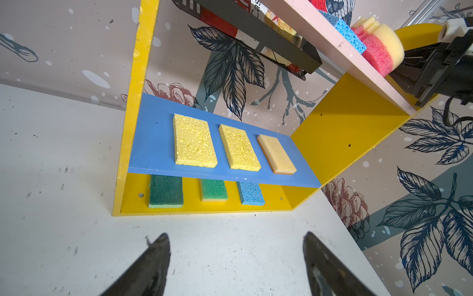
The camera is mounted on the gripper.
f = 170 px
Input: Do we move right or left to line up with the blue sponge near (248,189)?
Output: With the gripper as reference, the blue sponge near (248,189) sits to the right.
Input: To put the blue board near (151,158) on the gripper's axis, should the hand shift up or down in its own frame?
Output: In the gripper's frame, the vertical direction toward the blue board near (151,158) is down.
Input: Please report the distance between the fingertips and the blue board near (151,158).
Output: From the end effector fingertips to the blue board it is 22.6 centimetres.
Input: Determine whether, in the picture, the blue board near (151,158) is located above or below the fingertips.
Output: In the picture, the blue board near (151,158) is above the fingertips.
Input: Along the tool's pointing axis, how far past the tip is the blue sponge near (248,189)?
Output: In the gripper's forward direction, the gap from the tips to the blue sponge near (248,189) measures 32.8 centimetres.
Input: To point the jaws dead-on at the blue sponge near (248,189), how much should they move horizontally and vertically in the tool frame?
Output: To line the gripper up with the blue sponge near (248,189) in its own frame, it should move 4.0 centimetres to the right and 25.1 centimetres down.
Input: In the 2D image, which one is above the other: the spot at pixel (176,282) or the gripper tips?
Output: In the 2D image, the gripper tips are above the spot at pixel (176,282).
